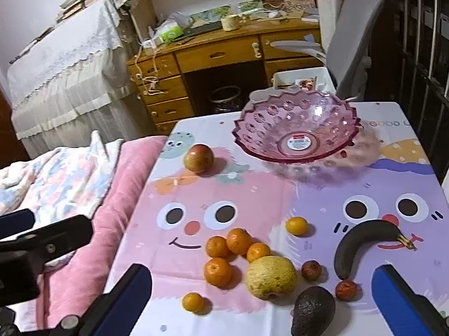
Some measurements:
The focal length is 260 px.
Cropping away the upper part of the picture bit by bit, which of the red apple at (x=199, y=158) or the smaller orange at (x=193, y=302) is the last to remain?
The smaller orange

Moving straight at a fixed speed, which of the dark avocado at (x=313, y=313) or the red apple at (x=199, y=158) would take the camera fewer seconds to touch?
The dark avocado

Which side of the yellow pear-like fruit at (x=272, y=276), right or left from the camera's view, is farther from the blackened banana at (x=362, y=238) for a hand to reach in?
Left

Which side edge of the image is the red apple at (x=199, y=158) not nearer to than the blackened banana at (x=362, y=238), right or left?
Right

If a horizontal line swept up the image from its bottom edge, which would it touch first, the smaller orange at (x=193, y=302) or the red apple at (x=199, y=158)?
The smaller orange

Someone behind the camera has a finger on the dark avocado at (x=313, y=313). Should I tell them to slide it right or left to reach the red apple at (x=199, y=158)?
Left

